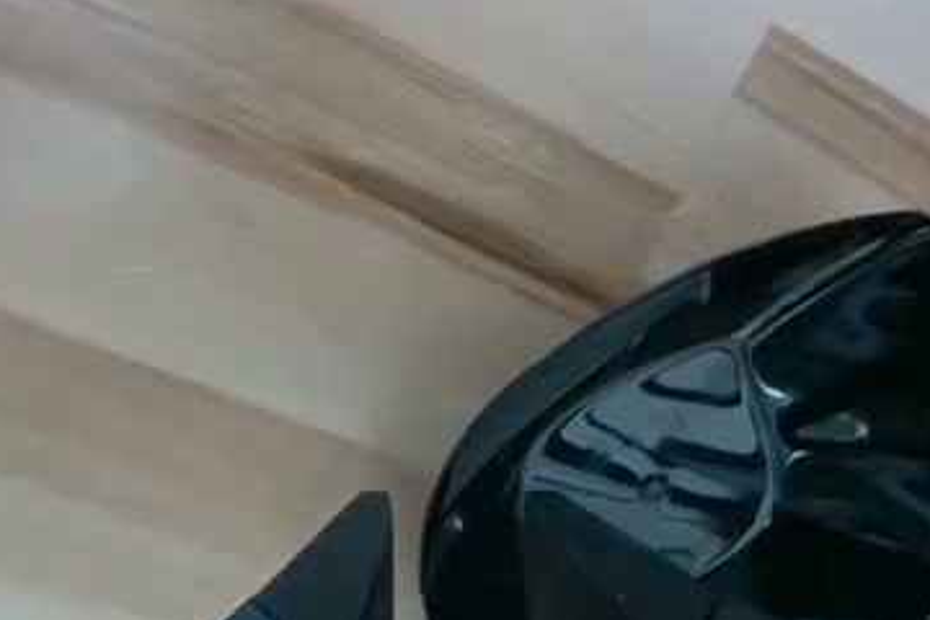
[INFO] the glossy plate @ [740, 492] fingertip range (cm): 4
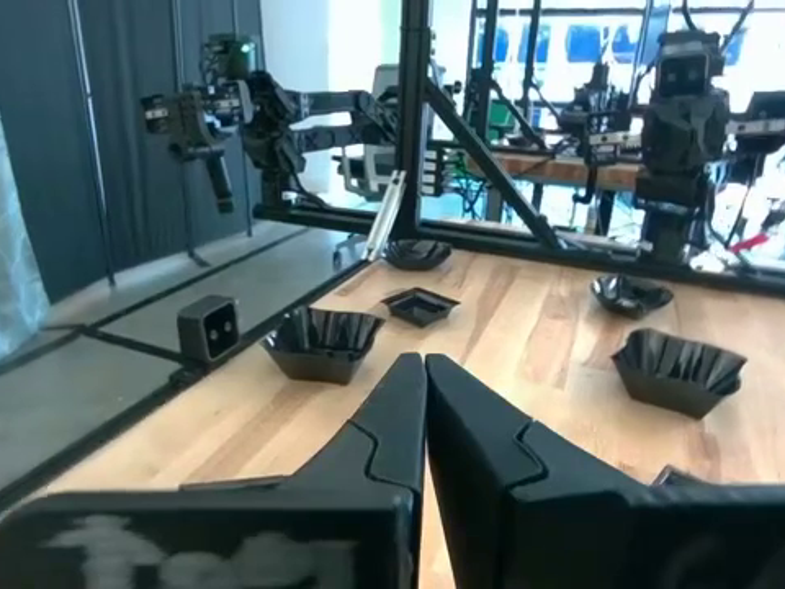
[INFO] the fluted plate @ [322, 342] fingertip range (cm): 37
